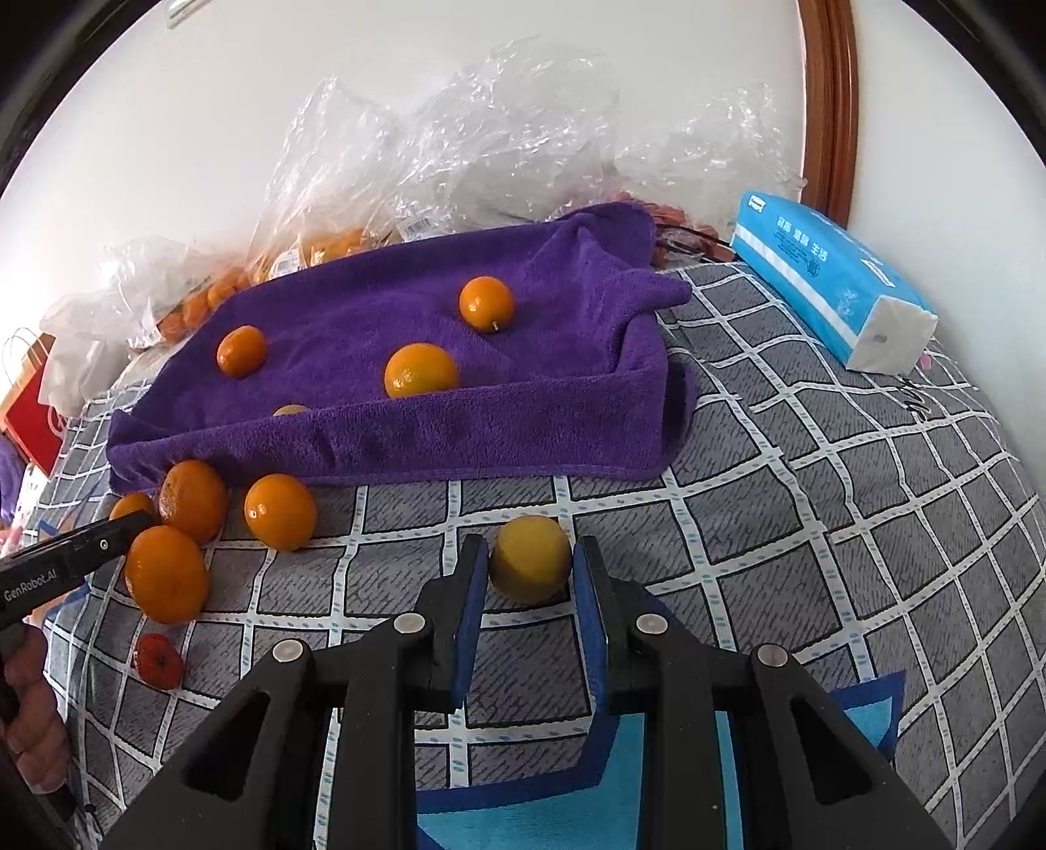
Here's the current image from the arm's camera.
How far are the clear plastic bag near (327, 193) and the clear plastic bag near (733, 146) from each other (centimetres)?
40.9 cm.
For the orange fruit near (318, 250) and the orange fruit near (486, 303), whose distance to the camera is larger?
The orange fruit near (318, 250).
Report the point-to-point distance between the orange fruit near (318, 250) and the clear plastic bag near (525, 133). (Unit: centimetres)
22.6 cm.
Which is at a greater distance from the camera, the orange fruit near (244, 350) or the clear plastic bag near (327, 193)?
The clear plastic bag.
